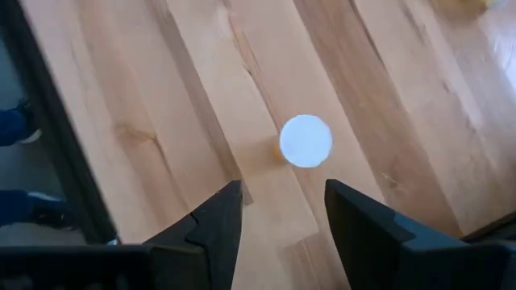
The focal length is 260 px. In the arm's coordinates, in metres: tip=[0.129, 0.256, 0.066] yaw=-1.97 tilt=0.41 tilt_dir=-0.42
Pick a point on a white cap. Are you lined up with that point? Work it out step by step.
White cap: at (305, 134)
Going straight down, the gripper lands at: (276, 176)
Error right in the picture ≈ 0.011 m
Error up in the picture ≈ 0.025 m
Picture right, in the arm's axes = (cos(yaw), sin(yaw)) = (cos(-1.97), sin(-1.97)) = (-0.389, -0.921)
Picture up, in the arm's axes = (-sin(yaw), cos(yaw)) = (0.921, -0.389)
Move = error right × picture right + error up × picture up = 0.011 × (-0.389, -0.921) + 0.025 × (0.921, -0.389) = (0.019, -0.020) m
Goal = tip + move = (0.129, 0.256) + (0.019, -0.020) = (0.148, 0.236) m
Distance to move = √(0.019² + (-0.020)²) = 0.028 m
Lined up (within 0.02 m)? 0.028 ≥ 0.02, so no
